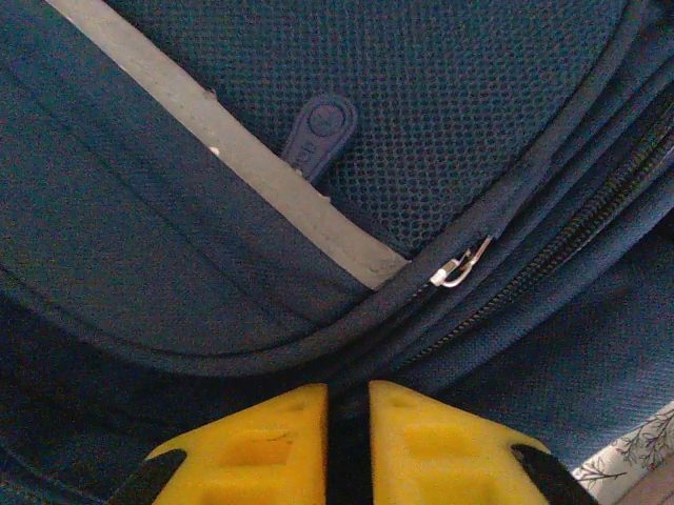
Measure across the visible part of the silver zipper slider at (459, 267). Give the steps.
True span ≈ 1.4 cm
Edge pixels: (437, 286), (487, 245)
Apparent span = sqrt((487 - 437)^2 + (286 - 245)^2) = 65 px
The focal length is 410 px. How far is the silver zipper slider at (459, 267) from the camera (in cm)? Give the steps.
Distance from the camera = focal length * true span / apparent span = 410 * 1.4 / 65 = 8.8 cm
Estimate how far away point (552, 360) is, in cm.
9.5
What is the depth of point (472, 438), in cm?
6.7
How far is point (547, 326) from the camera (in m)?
0.098
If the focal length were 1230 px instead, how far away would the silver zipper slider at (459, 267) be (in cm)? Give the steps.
Distance from the camera = focal length * true span / apparent span = 1230 * 1.4 / 65 = 26.5 cm
